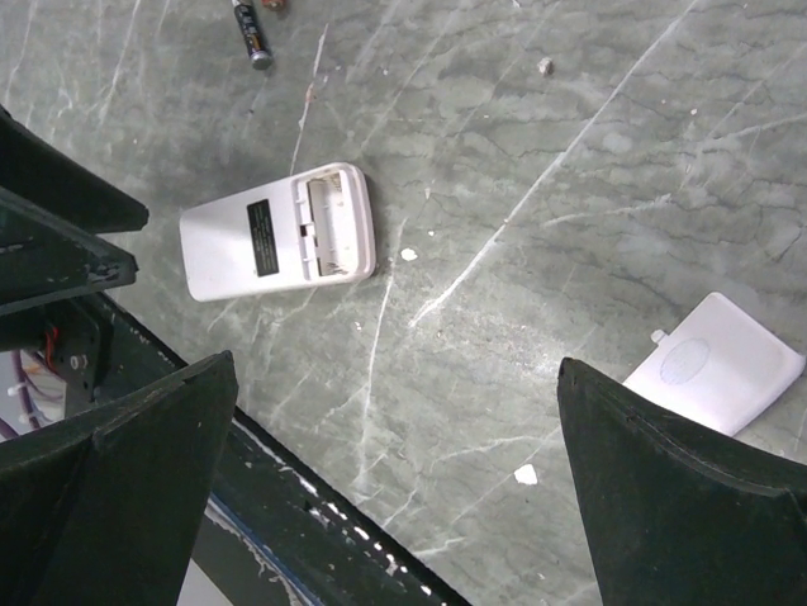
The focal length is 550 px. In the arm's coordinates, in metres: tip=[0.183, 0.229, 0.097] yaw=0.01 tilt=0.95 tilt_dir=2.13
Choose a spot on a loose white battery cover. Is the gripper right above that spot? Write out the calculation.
Loose white battery cover: at (717, 365)
Going straight down, the gripper lands at: (529, 328)
Gap right in the image ≈ 0.067 m
Gap up in the image ≈ -0.006 m
Image right, in the arm's axes = (cos(yaw), sin(yaw)) = (cos(0.01), sin(0.01)) = (1.000, 0.010)
Image up, in the arm's axes = (-sin(yaw), cos(yaw)) = (-0.010, 1.000)
Move = gap right × image right + gap up × image up = 0.067 × (1.000, 0.010) + (-0.006) × (-0.010, 1.000) = (0.067, -0.005) m
Target = tip + move = (0.183, 0.229) + (0.067, -0.005) = (0.250, 0.224) m
Length of the move = √(0.067² + (-0.005)²) = 0.067 m
Lined up (within 0.02 m)? 0.067 ≥ 0.02, so no
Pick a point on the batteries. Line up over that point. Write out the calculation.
Batteries: at (252, 36)
Going straight down, the gripper lands at: (529, 328)
Gap right in the image ≈ -0.150 m
Gap up in the image ≈ 0.140 m
Image right, in the arm's axes = (cos(yaw), sin(yaw)) = (cos(0.01), sin(0.01)) = (1.000, 0.010)
Image up, in the arm's axes = (-sin(yaw), cos(yaw)) = (-0.010, 1.000)
Move = gap right × image right + gap up × image up = -0.150 × (1.000, 0.010) + 0.140 × (-0.010, 1.000) = (-0.151, 0.139) m
Target = tip + move = (0.183, 0.229) + (-0.151, 0.139) = (0.032, 0.368) m
Length of the move = √((-0.151)² + 0.139²) = 0.205 m
Already lined up (within 0.02 m)? 0.205 ≥ 0.02, so no
